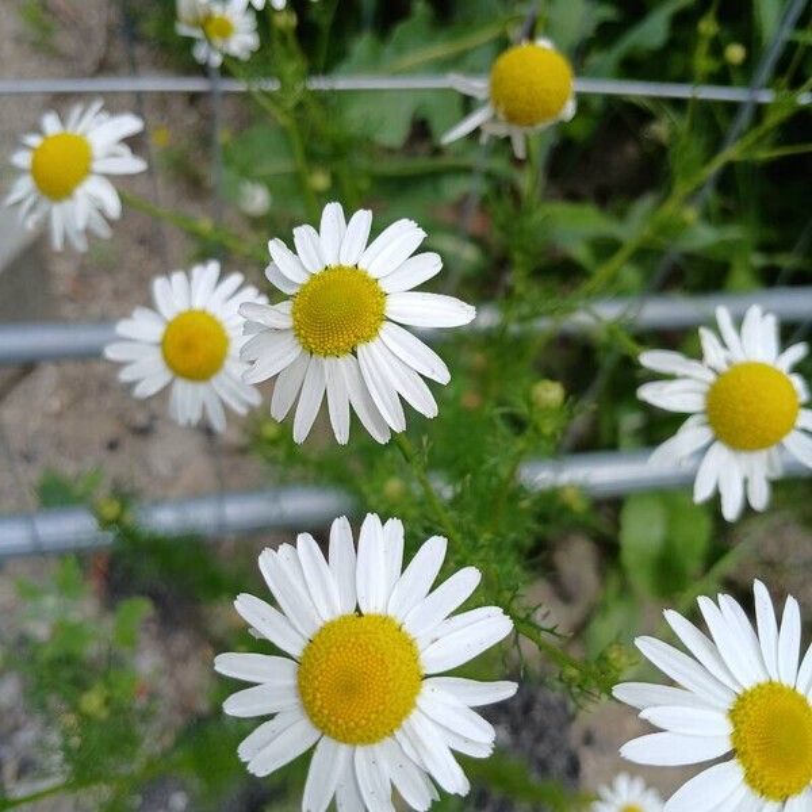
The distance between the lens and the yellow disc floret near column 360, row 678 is 6.8 inches.
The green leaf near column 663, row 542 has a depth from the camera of 13.8 inches.
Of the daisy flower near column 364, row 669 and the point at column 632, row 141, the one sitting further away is the point at column 632, row 141.
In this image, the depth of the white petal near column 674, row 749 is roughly 6.7 inches.
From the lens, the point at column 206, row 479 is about 14.9 inches away.
